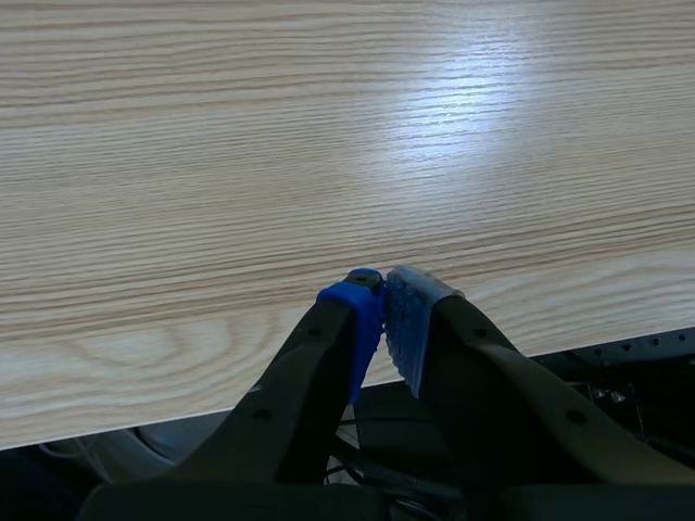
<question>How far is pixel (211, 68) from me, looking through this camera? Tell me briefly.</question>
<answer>The estimated depth of pixel (211, 68) from the camera is 7.1 inches.</answer>
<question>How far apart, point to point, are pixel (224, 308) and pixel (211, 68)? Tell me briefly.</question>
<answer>In the real scene, pixel (224, 308) and pixel (211, 68) are separated by 4.0 inches, point to point.</answer>
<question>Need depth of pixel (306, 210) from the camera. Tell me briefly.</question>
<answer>From the viewpoint of this photo, pixel (306, 210) is 6.9 inches away.</answer>
